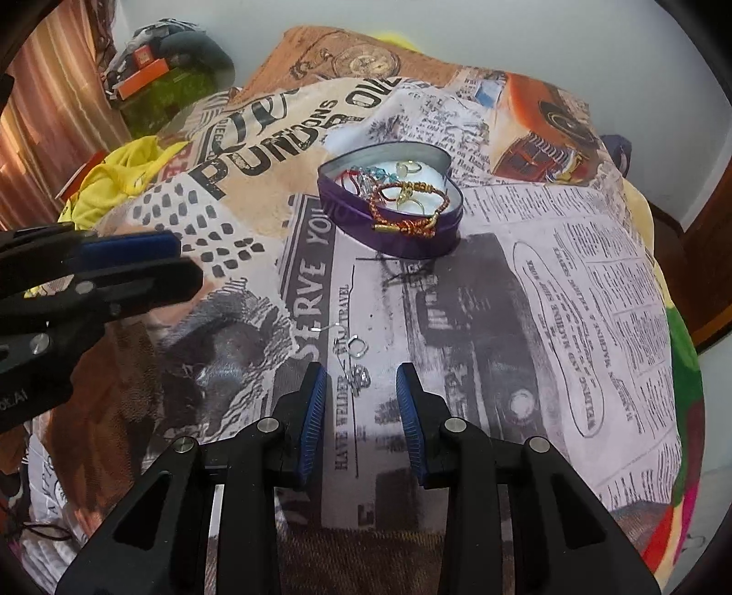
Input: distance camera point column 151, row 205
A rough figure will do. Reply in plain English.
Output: The range from the camera to point column 151, row 205 is 16 centimetres.
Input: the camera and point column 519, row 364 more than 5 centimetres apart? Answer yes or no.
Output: Yes
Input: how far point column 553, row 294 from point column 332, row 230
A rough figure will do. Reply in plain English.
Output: A straight line from point column 553, row 294 to point column 332, row 230 would be 15 centimetres long.
